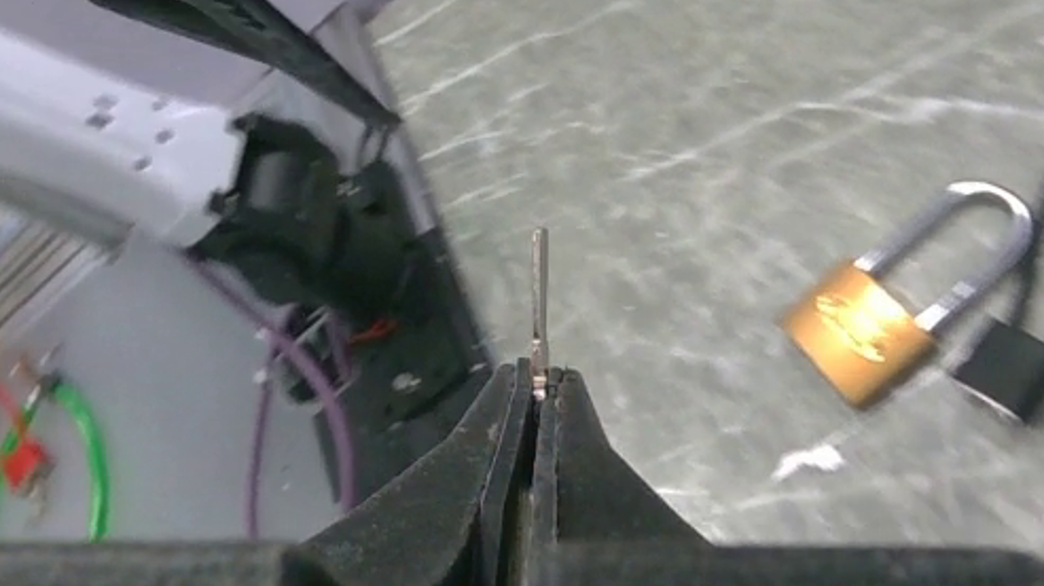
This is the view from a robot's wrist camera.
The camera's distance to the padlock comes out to 0.40 m.
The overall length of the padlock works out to 0.12 m.
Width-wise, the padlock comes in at 0.05 m.
